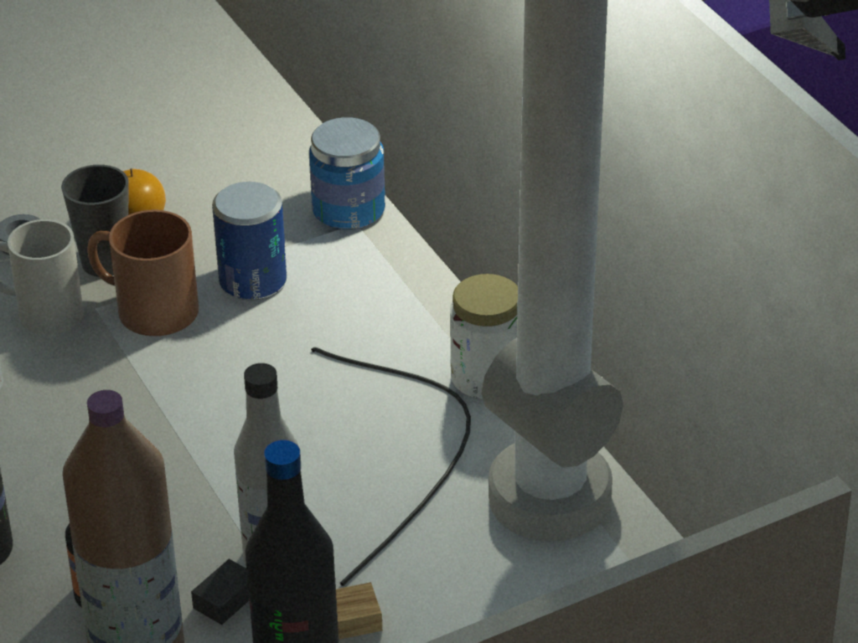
Operator: What's the distance to the point at (828, 460) from the camera position? (Unit: feet)
Robot: 8.6
Operator: What distance is the block at (358, 610) from the camera at? (Unit: feet)
Robot: 7.7
Operator: Calculate the distance from the point at (705, 88) to the mug at (151, 271). (Unit: feet)
Robot: 2.0
Operator: For the log: distance between the jar at (480, 327) and the block at (358, 610)? (Unit: feet)
Robot: 1.1
Operator: What is the distance between the camera and the point at (366, 357)? (Unit: feet)
Robot: 8.7
Operator: I need the actual distance from the point at (828, 460) to the point at (366, 357), not the on-screen one. (Unit: feet)
Robot: 1.6
